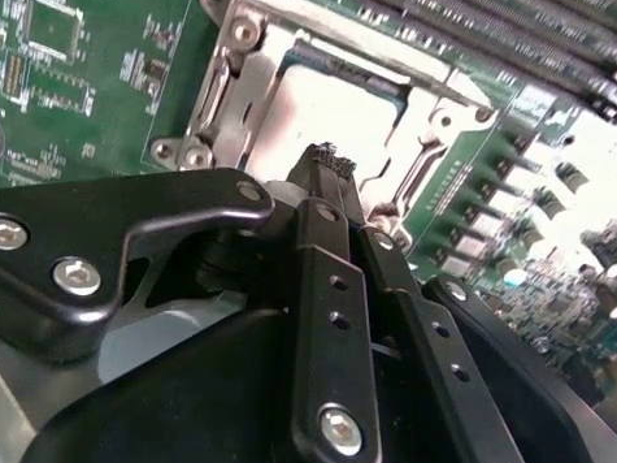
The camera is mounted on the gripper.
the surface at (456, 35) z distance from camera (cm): 15.5
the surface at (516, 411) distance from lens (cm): 10.0
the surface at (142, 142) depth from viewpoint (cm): 17.8
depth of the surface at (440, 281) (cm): 12.2
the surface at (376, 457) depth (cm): 6.4
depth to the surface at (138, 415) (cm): 6.2
